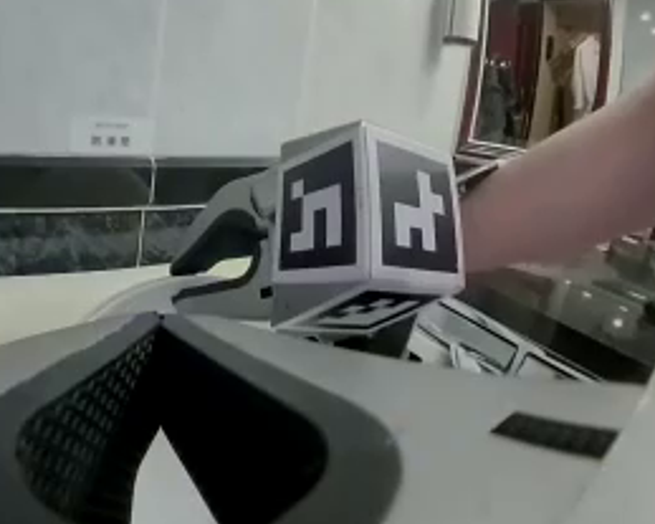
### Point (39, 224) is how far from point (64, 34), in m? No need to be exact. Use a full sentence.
The distance separating point (64, 34) and point (39, 224) is roughly 0.23 m.

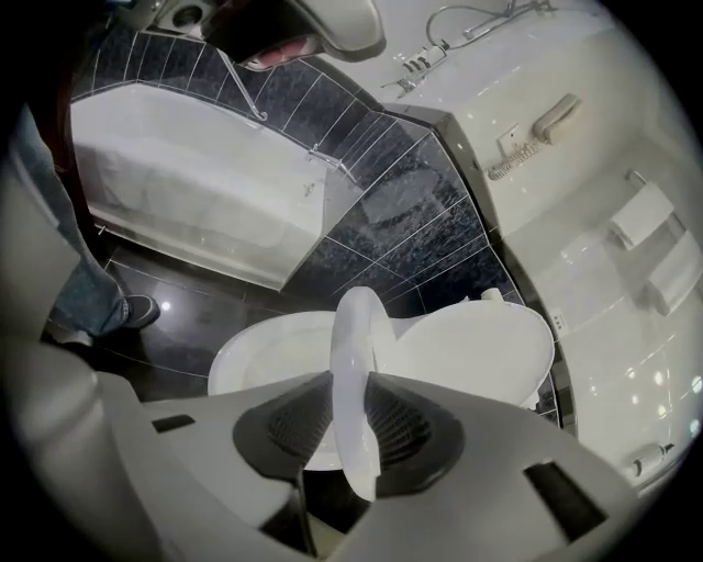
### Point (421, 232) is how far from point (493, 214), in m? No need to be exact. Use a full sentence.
The distance separating point (493, 214) and point (421, 232) is roughly 0.29 m.

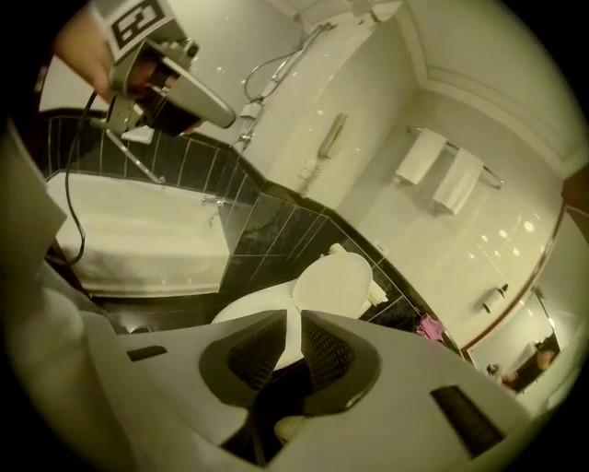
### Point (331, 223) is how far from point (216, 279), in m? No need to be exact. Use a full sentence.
The distance separating point (216, 279) and point (331, 223) is roughly 0.90 m.

